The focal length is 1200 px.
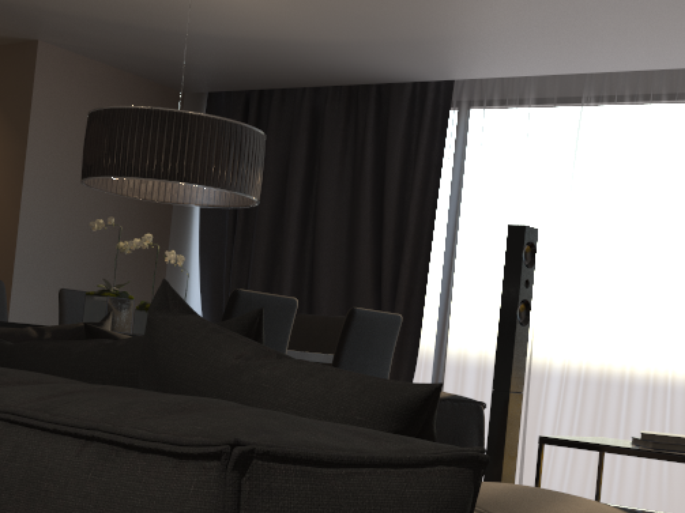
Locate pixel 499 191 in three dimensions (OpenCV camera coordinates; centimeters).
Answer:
(99, -41, 756)

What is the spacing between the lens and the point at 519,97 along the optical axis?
24.8 ft

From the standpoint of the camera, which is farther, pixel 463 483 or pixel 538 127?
pixel 538 127

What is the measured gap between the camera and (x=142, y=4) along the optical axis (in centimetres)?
644

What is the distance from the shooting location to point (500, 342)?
4.14 meters

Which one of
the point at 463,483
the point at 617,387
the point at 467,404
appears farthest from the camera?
the point at 617,387

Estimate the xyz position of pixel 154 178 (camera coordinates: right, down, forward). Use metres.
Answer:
(-0.78, -0.32, 5.07)

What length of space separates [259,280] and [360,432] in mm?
7220

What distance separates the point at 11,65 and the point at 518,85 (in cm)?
317

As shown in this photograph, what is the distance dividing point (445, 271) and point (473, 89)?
1196mm

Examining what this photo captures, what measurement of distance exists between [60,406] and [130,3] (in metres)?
5.61

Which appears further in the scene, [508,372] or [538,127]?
[538,127]

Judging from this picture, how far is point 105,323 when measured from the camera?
2.82 metres

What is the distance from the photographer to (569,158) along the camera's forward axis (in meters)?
7.36

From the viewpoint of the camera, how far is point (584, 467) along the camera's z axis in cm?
704

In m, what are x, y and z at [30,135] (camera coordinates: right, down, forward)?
(-1.90, -0.73, 7.41)

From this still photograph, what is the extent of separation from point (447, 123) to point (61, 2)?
248 centimetres

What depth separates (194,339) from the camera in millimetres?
1417

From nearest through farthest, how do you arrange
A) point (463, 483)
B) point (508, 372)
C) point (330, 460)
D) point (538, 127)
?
point (330, 460) → point (463, 483) → point (508, 372) → point (538, 127)

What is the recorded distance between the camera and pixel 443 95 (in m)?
7.73

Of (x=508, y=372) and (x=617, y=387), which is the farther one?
(x=617, y=387)

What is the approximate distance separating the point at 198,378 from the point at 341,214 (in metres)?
6.68

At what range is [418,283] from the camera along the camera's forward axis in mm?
7685
